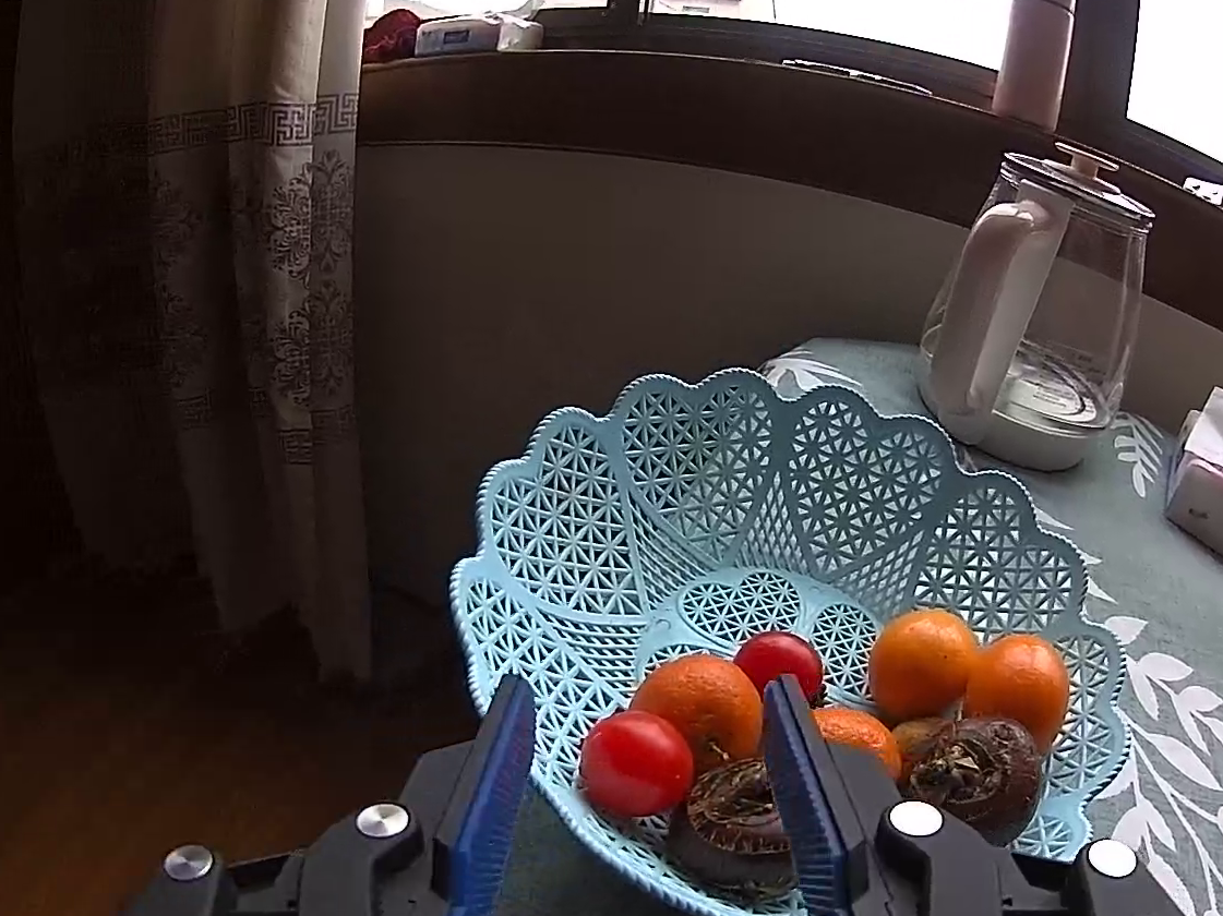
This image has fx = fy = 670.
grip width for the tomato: 1.1 in
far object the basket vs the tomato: The basket
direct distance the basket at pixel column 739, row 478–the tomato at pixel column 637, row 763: 5.9 in
